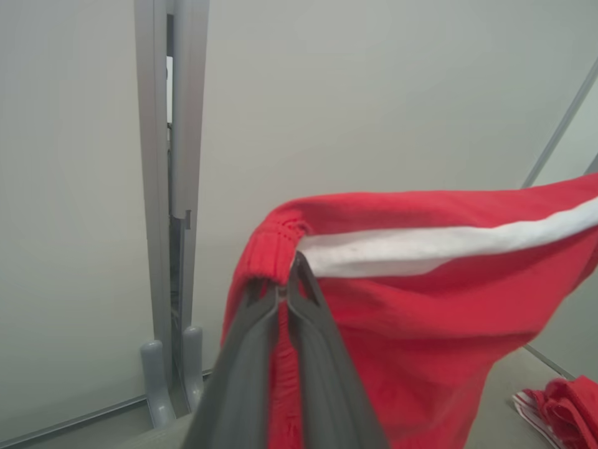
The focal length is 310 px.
As the crow flies, the aluminium post near [162, 188] to the garment near [417, 325] is 37 cm.
The z-distance from the camera to the spot at [540, 206] is 16 cm.
The camera sees the aluminium post near [162, 188] at a depth of 41 cm.
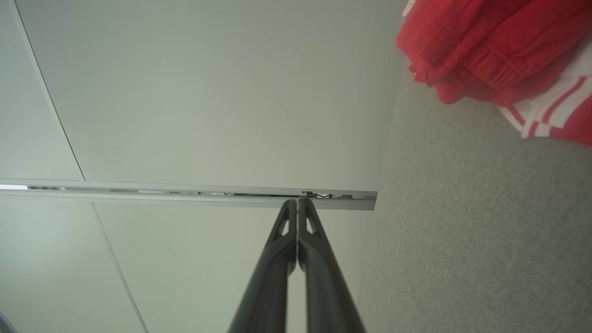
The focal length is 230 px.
As the crow flies, the spot at [101, 271] to the rail near [185, 191] is 55 cm.
The z-distance from the camera to the rail near [185, 191] is 76 cm.
The camera sees the spot at [141, 222] at a depth of 81 cm.
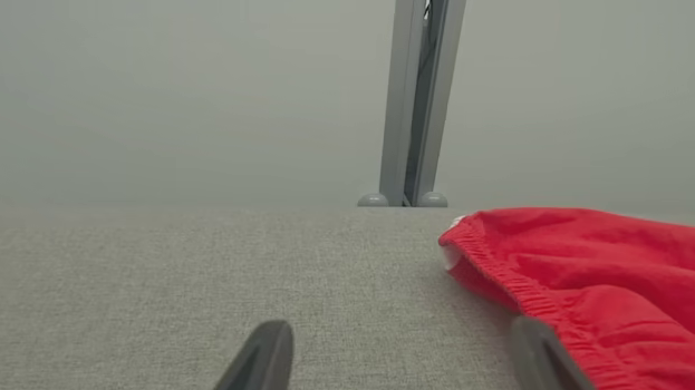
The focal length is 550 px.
As the crow flies, the spot at [409, 251] to the spot at [126, 64] is 42 cm.
The z-distance from the camera to the spot at [190, 144] is 65 cm.
The camera sees the spot at [357, 125] at a depth of 65 cm.
